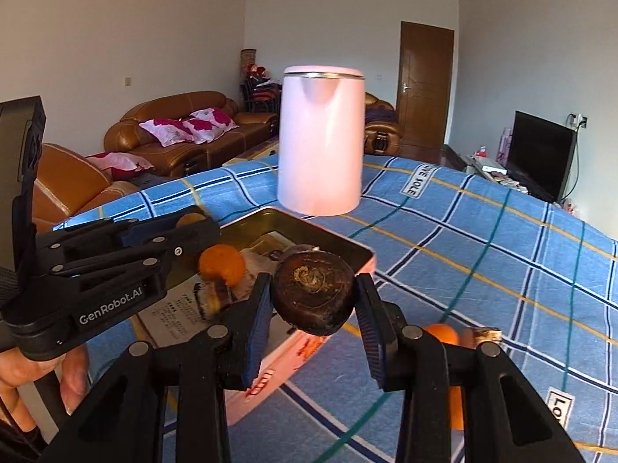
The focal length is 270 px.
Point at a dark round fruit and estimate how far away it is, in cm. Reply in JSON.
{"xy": [312, 283], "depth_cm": 10.8}
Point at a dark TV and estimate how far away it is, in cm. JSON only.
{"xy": [536, 155], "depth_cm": 128.8}
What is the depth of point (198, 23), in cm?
267.2
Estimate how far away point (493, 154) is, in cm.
229.5
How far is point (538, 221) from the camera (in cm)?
30.6
